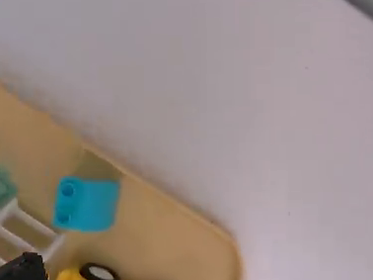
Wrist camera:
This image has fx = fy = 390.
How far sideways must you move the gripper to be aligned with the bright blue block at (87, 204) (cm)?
9.3 cm left
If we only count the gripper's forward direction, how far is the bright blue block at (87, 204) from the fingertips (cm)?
13.1 cm
